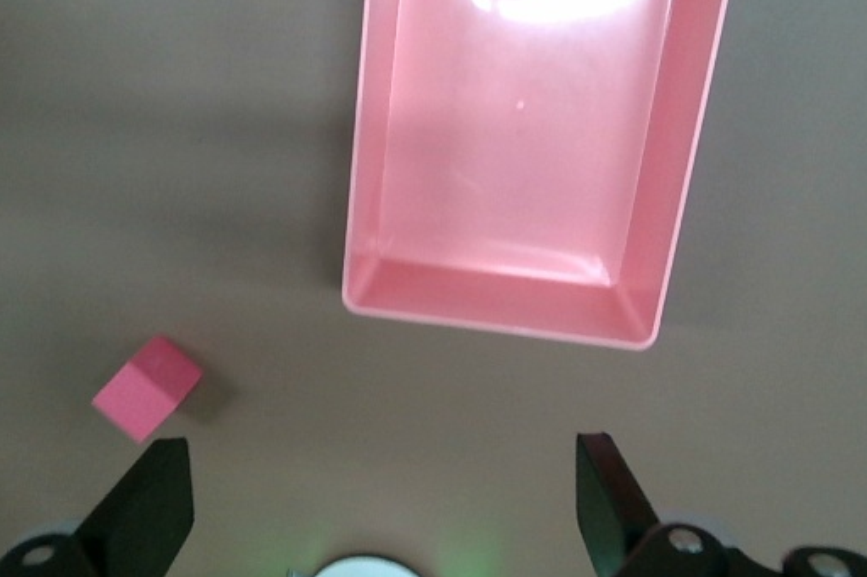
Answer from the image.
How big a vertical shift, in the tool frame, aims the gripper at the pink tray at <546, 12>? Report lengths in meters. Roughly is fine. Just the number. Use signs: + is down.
-0.17
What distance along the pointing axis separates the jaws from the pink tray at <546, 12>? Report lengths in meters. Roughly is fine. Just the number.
0.39
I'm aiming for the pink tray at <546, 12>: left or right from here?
right
